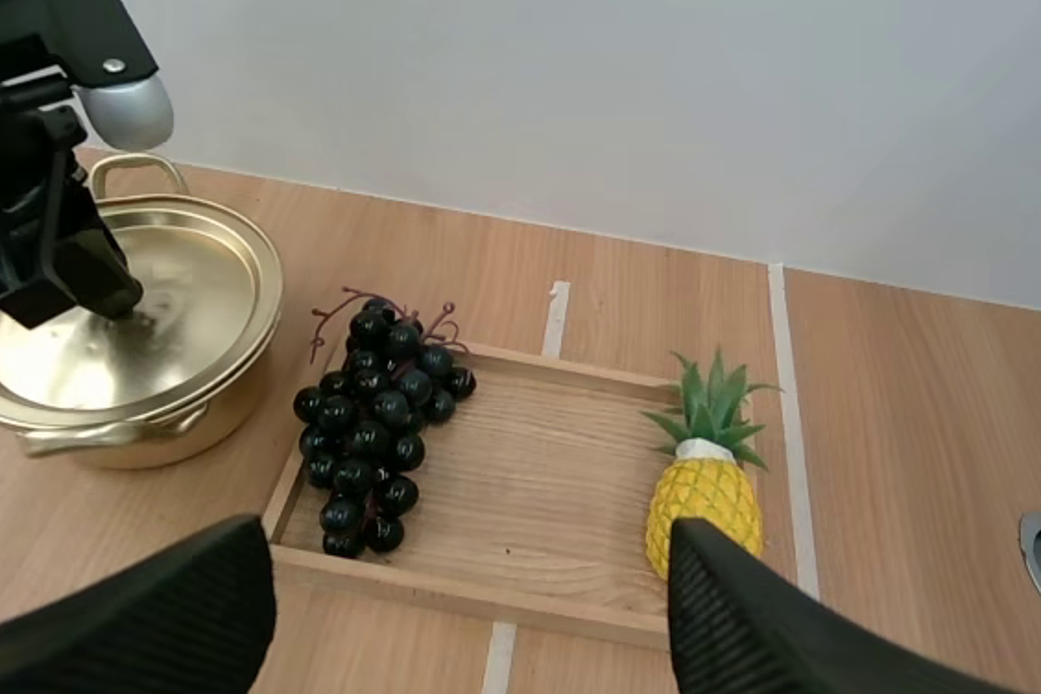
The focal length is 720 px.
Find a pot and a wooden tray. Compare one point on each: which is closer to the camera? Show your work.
Pot: at (143, 390), depth ~ 35.2 cm
Wooden tray: at (543, 467), depth ~ 42.0 cm
Depths: 35.2 < 42.0
Closer to the camera: pot
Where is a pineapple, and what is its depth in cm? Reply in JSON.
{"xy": [704, 482], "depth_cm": 36.1}
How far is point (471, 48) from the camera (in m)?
0.46
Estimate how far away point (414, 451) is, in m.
0.38
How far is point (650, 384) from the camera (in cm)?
44.9
